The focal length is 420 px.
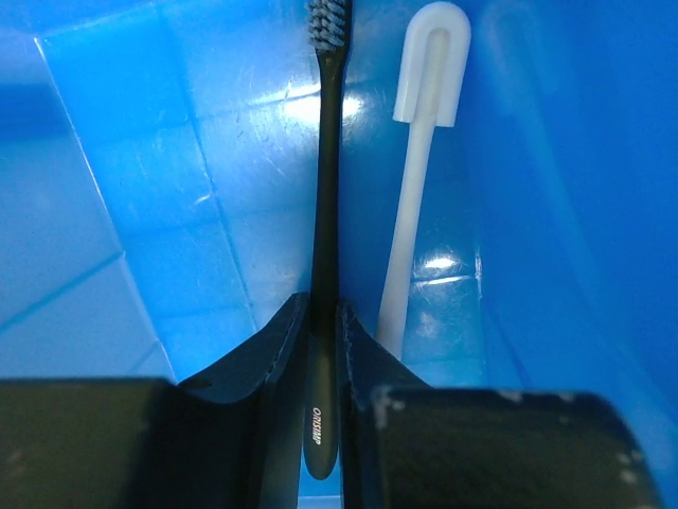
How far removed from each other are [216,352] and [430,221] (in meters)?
0.098

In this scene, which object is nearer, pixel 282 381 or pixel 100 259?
pixel 282 381

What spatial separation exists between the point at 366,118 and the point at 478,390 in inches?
4.25

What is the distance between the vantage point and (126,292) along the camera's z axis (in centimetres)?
15.5

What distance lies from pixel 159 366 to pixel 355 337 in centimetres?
10.2

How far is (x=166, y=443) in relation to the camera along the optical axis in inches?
1.51

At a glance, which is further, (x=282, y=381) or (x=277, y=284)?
(x=277, y=284)

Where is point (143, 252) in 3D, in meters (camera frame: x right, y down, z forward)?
(-0.071, -0.002, 0.153)

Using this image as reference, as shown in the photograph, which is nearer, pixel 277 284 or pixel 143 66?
pixel 143 66

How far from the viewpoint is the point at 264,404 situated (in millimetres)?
67

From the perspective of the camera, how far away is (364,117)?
0.417ft

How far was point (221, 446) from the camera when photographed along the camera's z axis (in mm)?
52

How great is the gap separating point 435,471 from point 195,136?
130 millimetres

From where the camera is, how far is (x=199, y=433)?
0.046m

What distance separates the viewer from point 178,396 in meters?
0.039

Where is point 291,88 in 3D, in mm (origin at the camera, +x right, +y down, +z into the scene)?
(-14, -52, 126)

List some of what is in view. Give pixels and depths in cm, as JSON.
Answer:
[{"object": "black toothbrush", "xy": [323, 213], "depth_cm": 13.4}, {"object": "blue bin", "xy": [160, 213], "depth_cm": 14.6}]

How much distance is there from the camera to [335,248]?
0.139 meters
